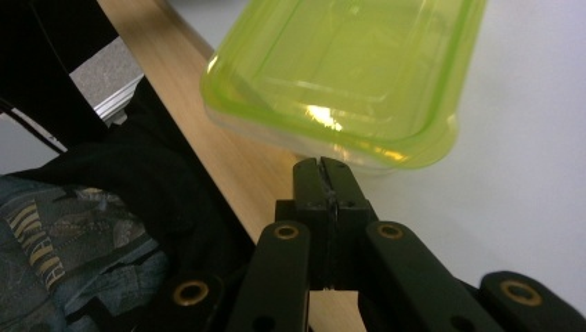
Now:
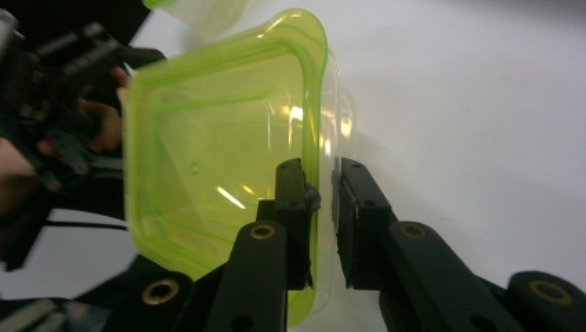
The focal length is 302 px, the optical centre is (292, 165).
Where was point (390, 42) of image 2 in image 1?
out of view
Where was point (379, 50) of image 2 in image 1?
out of view
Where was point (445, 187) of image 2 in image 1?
[514, 61]
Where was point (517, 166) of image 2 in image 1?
[571, 51]
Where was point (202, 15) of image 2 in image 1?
out of view
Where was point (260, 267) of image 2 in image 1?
on the gripper
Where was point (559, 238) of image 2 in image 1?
out of view
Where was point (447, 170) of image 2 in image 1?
[514, 51]
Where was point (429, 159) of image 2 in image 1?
[499, 43]
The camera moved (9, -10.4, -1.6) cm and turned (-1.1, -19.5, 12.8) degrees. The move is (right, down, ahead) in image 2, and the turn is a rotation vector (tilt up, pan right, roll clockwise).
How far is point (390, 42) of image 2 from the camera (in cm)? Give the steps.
Same point in image 1: out of view, so can't triangulate
Depth ≈ 17.8 cm
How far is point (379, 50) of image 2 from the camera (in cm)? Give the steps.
Same point in image 1: out of view, so can't triangulate
Depth ≈ 18.1 cm
